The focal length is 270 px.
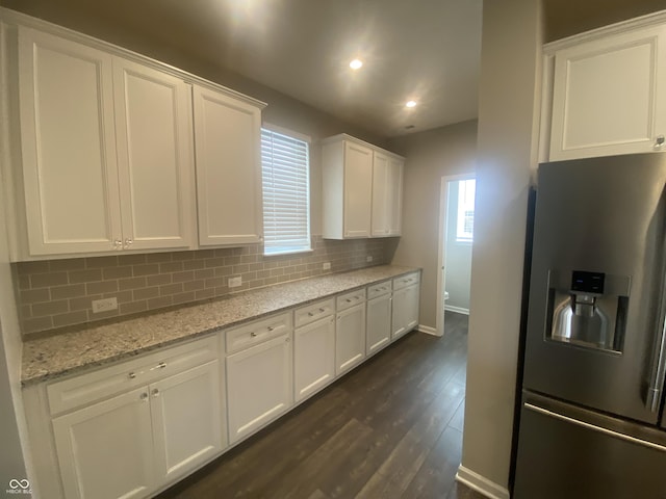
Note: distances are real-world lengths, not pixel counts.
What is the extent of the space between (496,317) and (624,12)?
6.38 ft

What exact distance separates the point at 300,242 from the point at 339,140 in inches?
47.7

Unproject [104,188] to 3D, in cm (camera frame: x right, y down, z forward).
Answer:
(-125, -33, 146)

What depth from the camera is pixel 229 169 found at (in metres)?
2.00

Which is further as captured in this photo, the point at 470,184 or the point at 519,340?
the point at 470,184

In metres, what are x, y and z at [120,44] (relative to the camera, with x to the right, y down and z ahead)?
(-1.38, -1.33, 1.73)

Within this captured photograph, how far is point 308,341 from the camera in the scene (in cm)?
228

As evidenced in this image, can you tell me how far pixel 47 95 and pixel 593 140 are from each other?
8.86 feet

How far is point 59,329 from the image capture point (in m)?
1.54

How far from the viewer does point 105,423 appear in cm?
130

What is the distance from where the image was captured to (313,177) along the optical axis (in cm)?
306

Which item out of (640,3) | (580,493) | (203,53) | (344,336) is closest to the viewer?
(580,493)

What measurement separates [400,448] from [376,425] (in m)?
0.25

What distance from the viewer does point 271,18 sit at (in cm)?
167

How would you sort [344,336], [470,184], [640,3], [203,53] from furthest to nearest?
[470,184], [344,336], [203,53], [640,3]

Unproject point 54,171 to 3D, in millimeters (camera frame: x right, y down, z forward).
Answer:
(-1374, -388, 1318)

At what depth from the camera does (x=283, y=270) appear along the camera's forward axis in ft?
9.18

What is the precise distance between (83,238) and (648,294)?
2.62 metres

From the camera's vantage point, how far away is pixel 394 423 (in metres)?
2.15

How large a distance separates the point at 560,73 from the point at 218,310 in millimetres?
2490

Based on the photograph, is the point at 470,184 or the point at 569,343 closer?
the point at 569,343

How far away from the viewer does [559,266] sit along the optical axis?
1237mm

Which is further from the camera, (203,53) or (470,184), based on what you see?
(470,184)
